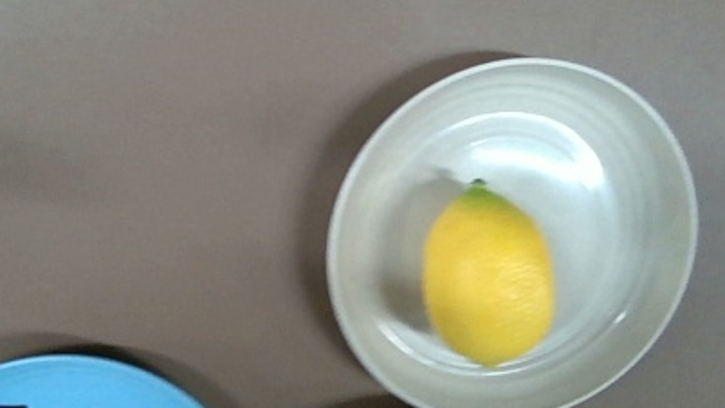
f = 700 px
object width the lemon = 75mm
